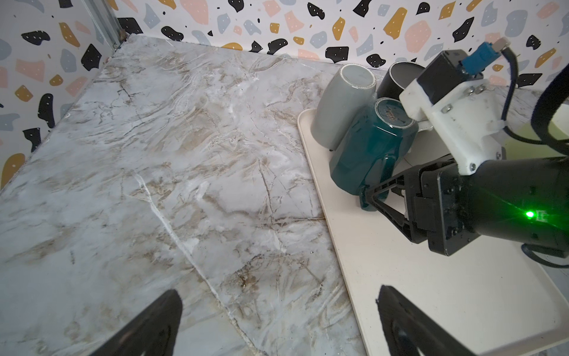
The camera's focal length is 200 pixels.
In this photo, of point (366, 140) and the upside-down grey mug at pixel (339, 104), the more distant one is the upside-down grey mug at pixel (339, 104).
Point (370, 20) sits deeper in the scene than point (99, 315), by 225 mm.
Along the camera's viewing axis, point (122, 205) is 264 mm out.
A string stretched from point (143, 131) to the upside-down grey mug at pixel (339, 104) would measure 309 mm.
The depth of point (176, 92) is 374 mm.
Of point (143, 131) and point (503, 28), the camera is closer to point (143, 131).
